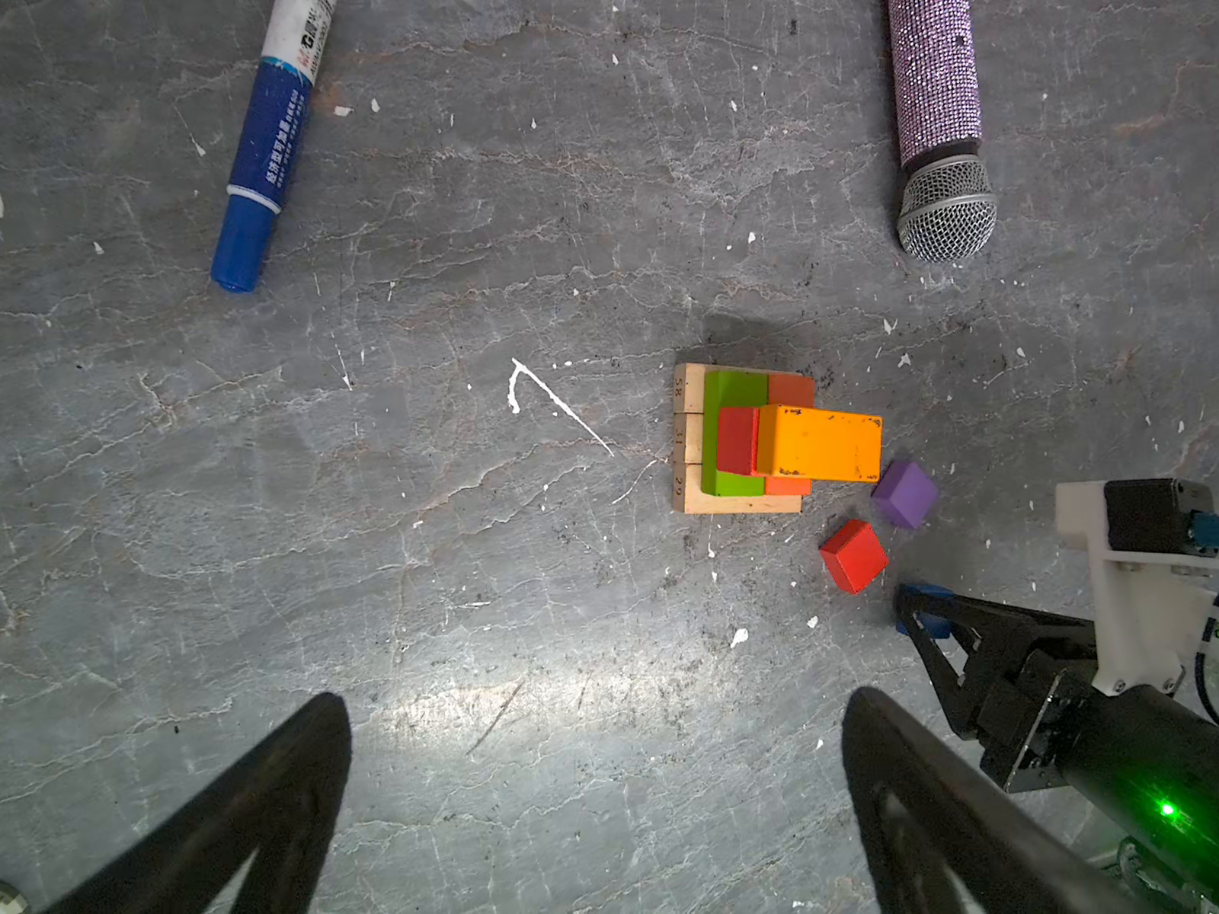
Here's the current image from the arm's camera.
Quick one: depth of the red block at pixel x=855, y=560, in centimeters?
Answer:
30.6 cm.
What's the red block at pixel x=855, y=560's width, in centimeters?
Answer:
3.6 cm.
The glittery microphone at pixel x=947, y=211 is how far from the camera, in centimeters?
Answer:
29.1 cm.
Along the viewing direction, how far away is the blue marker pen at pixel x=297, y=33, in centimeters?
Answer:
20.6 cm.
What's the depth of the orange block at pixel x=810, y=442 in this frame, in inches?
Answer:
8.8 in.
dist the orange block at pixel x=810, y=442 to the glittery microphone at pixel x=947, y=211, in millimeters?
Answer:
175 mm.
